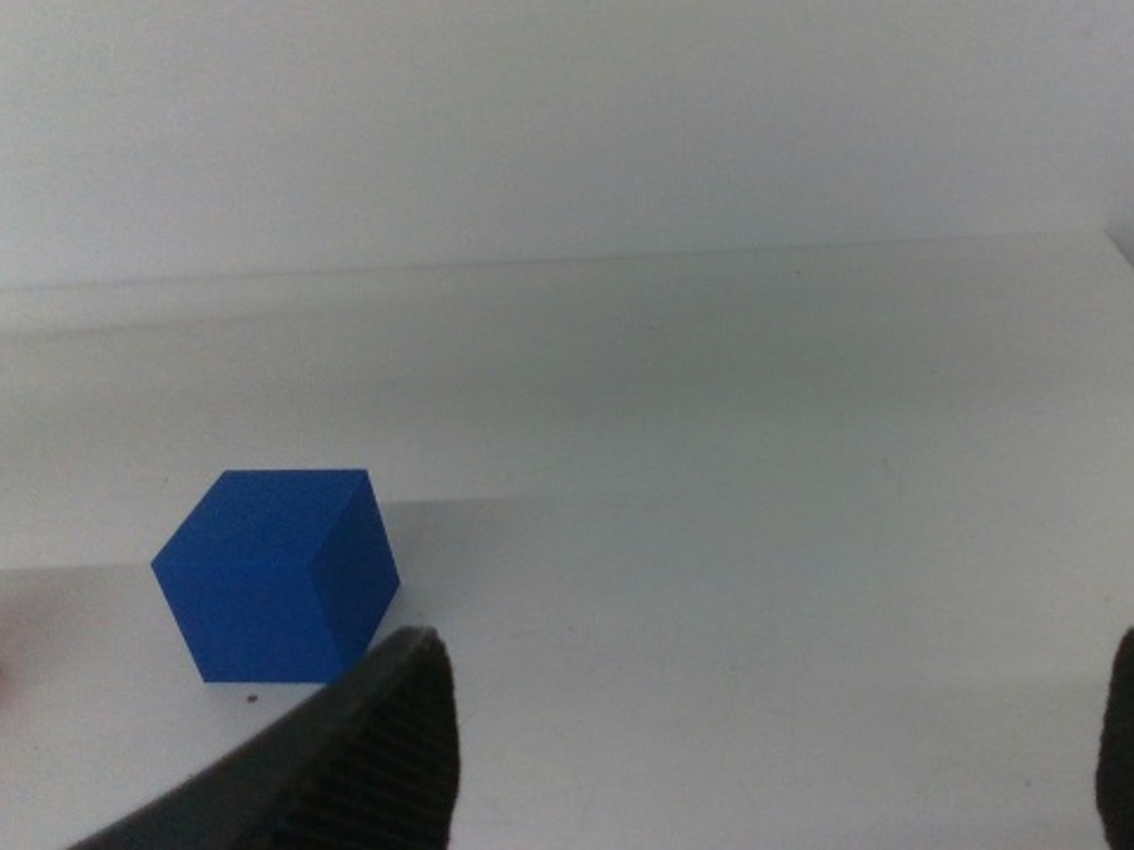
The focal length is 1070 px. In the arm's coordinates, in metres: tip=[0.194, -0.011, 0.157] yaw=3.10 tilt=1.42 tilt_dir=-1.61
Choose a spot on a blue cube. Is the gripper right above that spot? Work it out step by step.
Blue cube: pixel (275, 565)
Going straight down, the gripper lands: below the image
Error right in the image ≈ -0.143 m
Error up in the image ≈ 0.166 m
Image right, in the arm's axes = (cos(yaw), sin(yaw)) = (cos(3.10), sin(3.10)) = (-0.999, 0.042)
Image up, in the arm's axes = (-sin(yaw), cos(yaw)) = (-0.042, -0.999)
Move = error right * image right + error up * image up = -0.143 * (-0.999, 0.042) + 0.166 * (-0.042, -0.999) = (0.136, -0.172) m
Goal = tip + move = (0.194, -0.011) + (0.136, -0.172) = (0.330, -0.183) m
Distance to move = sqrt(0.136^2 + (-0.172)^2) = 0.219 m
Lined up (within 0.02 m)? 0.219 >= 0.02, so no
